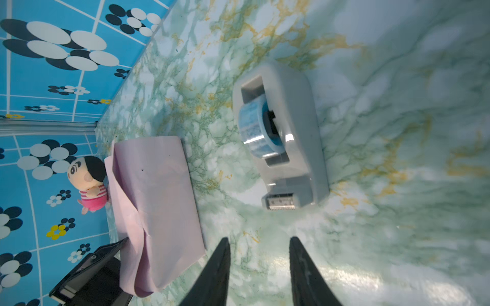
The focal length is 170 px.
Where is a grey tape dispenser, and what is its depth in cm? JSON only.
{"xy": [286, 133], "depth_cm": 12.5}
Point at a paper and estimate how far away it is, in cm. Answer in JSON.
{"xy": [156, 185], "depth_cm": 23.5}
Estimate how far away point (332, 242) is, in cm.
15.2
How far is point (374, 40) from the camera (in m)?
0.127
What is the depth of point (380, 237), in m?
0.132
